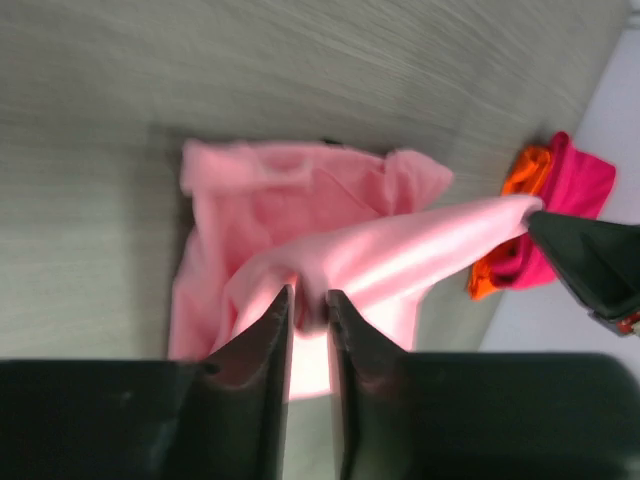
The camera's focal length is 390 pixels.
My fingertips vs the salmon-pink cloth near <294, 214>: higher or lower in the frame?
lower
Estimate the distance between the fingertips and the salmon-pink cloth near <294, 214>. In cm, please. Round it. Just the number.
10
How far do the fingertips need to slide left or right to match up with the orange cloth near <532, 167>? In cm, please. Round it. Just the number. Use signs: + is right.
26
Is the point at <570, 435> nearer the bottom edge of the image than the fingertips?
yes
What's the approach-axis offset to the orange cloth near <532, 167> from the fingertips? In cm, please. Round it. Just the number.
28
